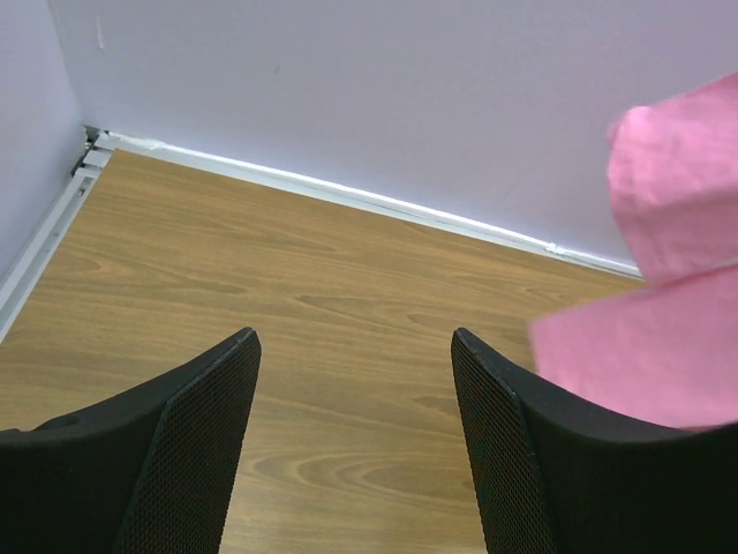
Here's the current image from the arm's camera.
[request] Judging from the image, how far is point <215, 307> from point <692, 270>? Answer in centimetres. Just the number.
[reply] 39
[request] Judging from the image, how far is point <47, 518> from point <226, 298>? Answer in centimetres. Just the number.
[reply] 40
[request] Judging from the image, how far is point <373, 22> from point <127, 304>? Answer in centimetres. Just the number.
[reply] 34
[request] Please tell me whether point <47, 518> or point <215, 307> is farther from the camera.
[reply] point <215, 307>
